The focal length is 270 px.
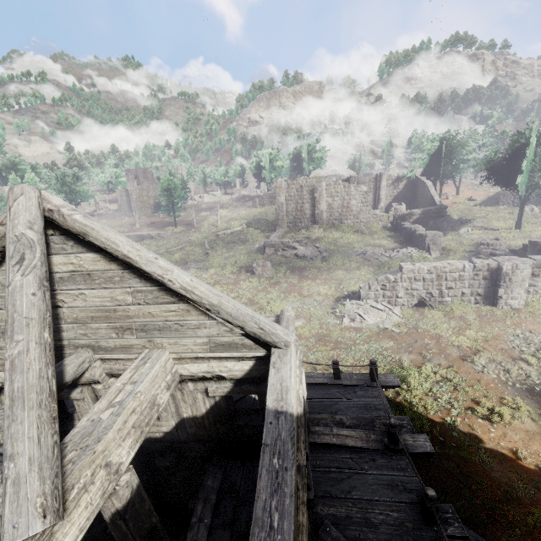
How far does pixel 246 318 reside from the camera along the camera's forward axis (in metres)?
4.91

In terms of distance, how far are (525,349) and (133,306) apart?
591 inches

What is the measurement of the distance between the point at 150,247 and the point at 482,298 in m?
37.4

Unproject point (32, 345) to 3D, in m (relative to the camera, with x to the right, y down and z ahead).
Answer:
(-2.82, 0.89, 3.21)

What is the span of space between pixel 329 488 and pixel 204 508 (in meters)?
2.54

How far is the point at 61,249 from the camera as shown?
5.01 m

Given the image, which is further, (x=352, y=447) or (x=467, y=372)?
(x=467, y=372)

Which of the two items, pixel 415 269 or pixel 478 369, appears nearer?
pixel 478 369

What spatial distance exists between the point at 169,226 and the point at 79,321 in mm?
51164

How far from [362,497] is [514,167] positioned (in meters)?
32.5

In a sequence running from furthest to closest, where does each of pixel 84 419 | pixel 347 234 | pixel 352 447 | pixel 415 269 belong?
1. pixel 347 234
2. pixel 415 269
3. pixel 352 447
4. pixel 84 419

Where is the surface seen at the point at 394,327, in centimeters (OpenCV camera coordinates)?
(637, 293, 1391)

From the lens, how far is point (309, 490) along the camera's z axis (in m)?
4.69

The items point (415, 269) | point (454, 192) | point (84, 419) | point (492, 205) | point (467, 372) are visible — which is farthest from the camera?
point (454, 192)

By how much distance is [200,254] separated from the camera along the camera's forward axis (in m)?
30.8

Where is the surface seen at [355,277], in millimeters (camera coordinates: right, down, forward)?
(6487, 549, 20656)

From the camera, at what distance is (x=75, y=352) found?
5.39m

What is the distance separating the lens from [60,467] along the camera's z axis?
2842 mm

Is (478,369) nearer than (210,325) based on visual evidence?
No

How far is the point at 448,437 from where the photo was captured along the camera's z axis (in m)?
8.32

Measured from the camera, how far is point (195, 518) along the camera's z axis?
5195mm

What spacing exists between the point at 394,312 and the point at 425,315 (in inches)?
60.0

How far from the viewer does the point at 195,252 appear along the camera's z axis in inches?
1241
